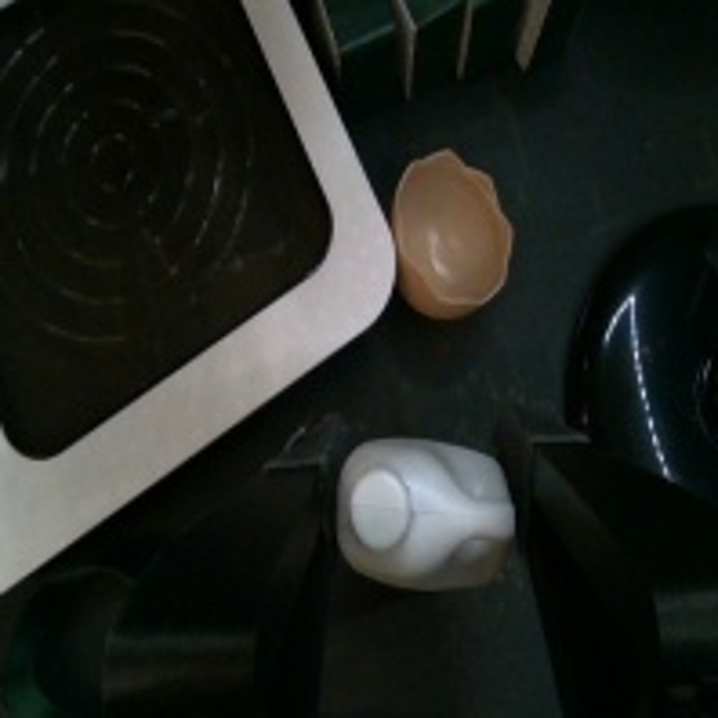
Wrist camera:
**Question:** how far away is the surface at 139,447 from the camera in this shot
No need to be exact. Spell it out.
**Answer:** seventeen centimetres

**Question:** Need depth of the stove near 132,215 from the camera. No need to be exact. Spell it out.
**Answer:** twenty centimetres

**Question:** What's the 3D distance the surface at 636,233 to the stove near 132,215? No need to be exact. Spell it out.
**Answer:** eighteen centimetres

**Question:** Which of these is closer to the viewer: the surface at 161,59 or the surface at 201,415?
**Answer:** the surface at 201,415

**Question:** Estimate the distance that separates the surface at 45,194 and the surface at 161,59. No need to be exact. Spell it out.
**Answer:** five centimetres

